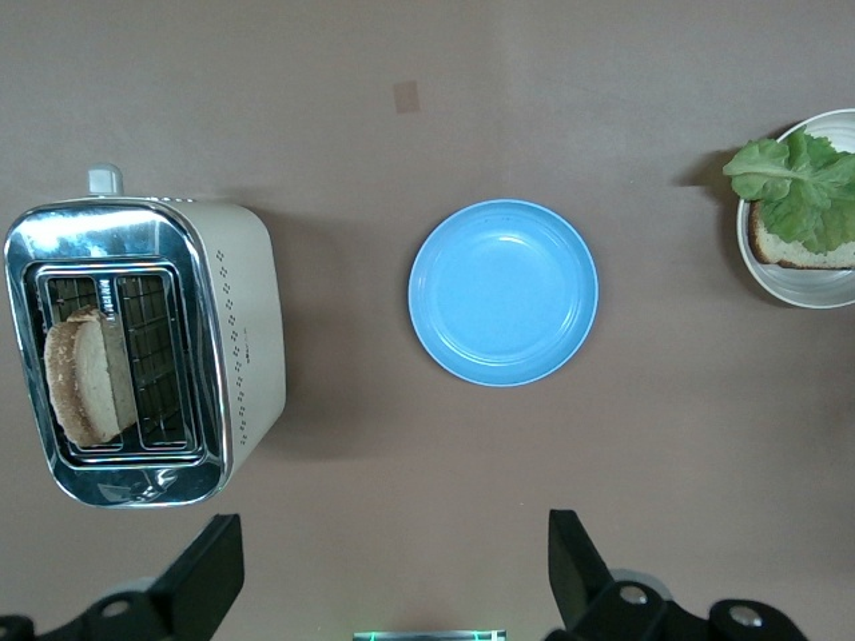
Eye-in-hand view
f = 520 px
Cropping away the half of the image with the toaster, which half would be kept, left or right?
right
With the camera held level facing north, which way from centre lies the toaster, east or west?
west
